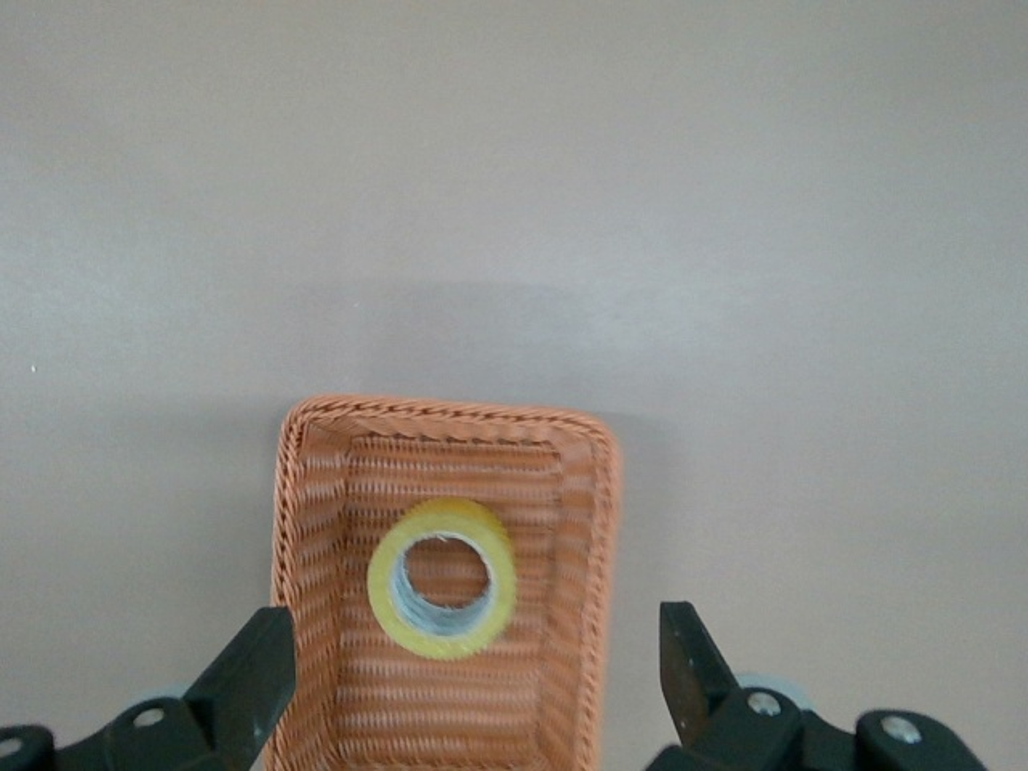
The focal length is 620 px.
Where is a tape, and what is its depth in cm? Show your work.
Location: (434, 630)
Endpoints: (368, 579), (514, 579)
Apparent size = 514 - 368 = 146 px
Real size ≈ 10.7 cm
Depth = focal length × real size / apparent size = 620 × 10.7 / 146 = 45.4 cm
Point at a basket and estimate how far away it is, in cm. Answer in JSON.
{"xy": [511, 707], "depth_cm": 51.1}
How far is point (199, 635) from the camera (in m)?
0.51
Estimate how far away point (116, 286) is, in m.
0.49
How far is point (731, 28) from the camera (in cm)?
47.6
